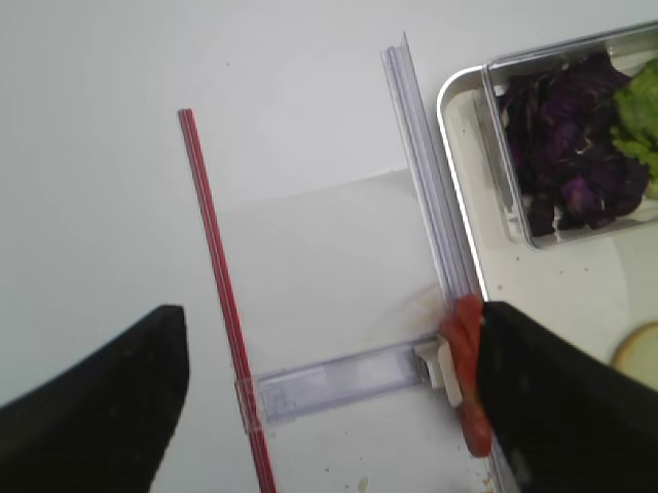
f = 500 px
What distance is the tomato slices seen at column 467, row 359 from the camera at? 31.6cm.
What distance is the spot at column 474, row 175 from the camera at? 37.8cm.
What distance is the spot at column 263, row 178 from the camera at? 38.1cm.
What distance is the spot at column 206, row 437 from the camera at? 37.5cm.
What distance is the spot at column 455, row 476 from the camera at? 37.2cm.
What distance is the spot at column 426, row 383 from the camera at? 37.4cm.
